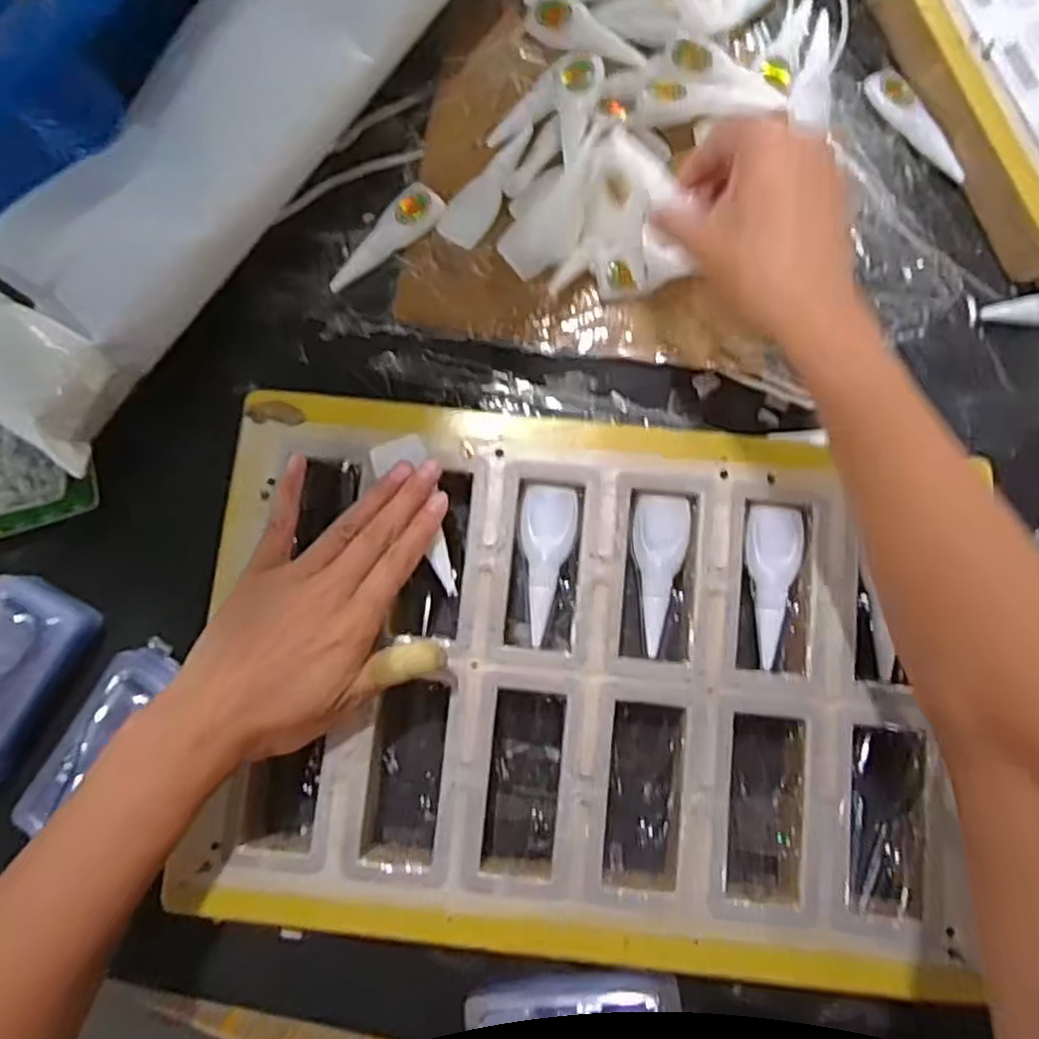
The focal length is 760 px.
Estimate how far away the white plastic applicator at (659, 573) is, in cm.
41.5
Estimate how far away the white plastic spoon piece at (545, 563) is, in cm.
41.7
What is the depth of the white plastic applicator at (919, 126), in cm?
48.5
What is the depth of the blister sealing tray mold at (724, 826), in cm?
41.3
